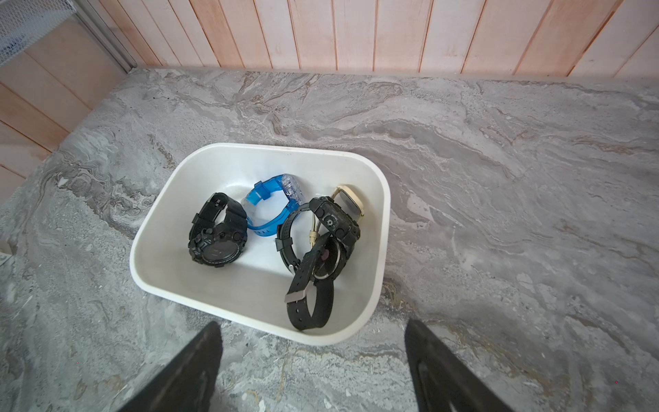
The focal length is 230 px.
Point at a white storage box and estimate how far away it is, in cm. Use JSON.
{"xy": [241, 290], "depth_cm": 25.3}
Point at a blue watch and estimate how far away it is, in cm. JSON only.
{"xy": [282, 182], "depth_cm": 27.1}
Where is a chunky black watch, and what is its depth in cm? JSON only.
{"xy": [216, 243], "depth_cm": 24.0}
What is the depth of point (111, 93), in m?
0.54
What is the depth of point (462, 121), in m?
0.31
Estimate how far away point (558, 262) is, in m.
0.22
